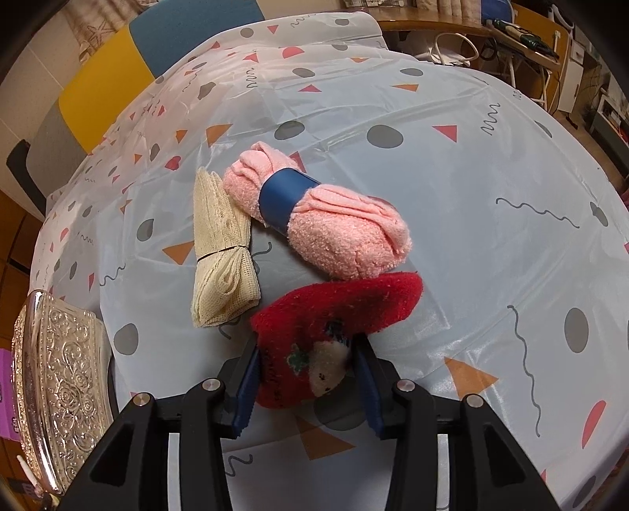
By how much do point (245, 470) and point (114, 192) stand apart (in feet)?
1.482

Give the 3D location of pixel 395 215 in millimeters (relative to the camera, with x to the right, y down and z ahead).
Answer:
(39, -27, 102)

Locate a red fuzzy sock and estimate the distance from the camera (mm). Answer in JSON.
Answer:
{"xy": [334, 314], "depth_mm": 97}

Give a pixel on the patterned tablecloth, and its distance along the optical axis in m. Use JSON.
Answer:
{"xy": [471, 157], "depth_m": 0.147}

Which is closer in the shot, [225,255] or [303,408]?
[303,408]

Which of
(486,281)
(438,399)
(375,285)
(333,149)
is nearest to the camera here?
(438,399)

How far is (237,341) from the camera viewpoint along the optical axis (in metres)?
0.142

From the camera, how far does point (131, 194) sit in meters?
0.251

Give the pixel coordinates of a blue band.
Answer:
(285, 198)

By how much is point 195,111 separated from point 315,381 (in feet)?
1.094

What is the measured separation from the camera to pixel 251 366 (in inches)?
3.38

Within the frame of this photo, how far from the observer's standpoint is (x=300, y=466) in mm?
103

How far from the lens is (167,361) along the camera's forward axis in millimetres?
149

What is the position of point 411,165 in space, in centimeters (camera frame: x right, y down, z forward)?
(7.7, -8.2, 15.8)

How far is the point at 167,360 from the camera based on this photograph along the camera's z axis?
149 millimetres

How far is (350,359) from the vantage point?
0.335 ft

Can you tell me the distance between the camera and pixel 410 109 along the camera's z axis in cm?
18.2

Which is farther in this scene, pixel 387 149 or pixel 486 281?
pixel 387 149

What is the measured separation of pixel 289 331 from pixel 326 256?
3.8 cm

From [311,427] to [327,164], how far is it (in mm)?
180
